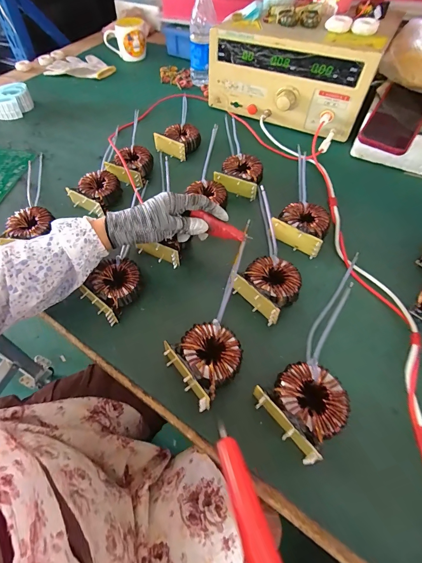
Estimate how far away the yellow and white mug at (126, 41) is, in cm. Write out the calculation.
Edge pixels: (126, 17), (126, 62)
Physical size ≈ 13.5 cm
Size in the image = 62 - 17 = 45 px
Focal length ≈ 310 px
Depth = focal length · physical size / size in the image = 310 · 13.5 / 45 = 93.0 cm
